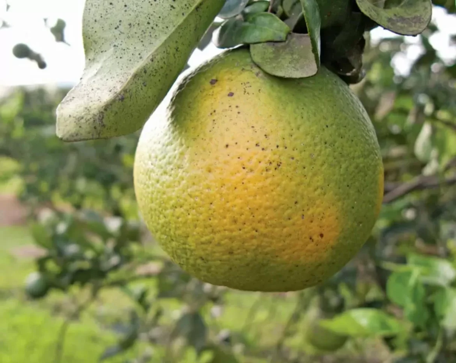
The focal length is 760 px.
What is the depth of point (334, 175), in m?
0.231
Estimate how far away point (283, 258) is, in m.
0.230
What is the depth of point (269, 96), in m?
0.229
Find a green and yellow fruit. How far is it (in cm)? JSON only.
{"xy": [260, 176], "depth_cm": 22.6}
